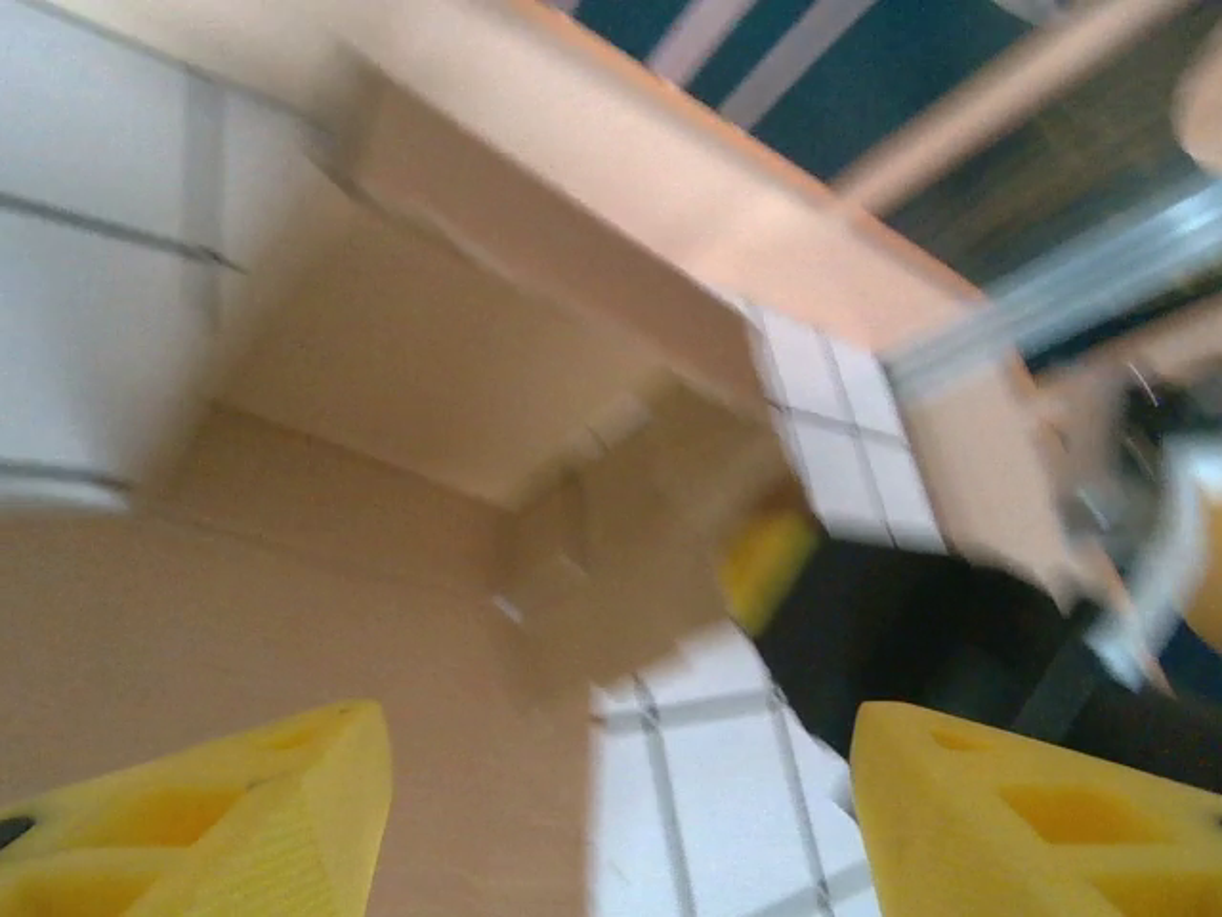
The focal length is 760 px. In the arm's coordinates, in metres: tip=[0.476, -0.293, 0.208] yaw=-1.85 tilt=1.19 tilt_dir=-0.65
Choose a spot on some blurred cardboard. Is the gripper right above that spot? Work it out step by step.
Blurred cardboard: at (384, 383)
Spot straight below the gripper: (157, 857)
Error right in the image ≈ 0.014 m
Error up in the image ≈ 0.151 m
Image right, in the arm's axes = (cos(yaw), sin(yaw)) = (cos(-1.85), sin(-1.85)) = (-0.276, -0.961)
Image up, in the arm's axes = (-sin(yaw), cos(yaw)) = (0.961, -0.276)
Move = error right · image right + error up · image up = 0.014 · (-0.276, -0.961) + 0.151 · (0.961, -0.276) = (0.141, -0.055) m
Target = tip + move = (0.476, -0.293) + (0.141, -0.055) = (0.617, -0.348) m
Length of the move = √(0.141² + (-0.055)²) = 0.151 m
Lined up (within 0.02 m)? 0.151 ≥ 0.02, so no
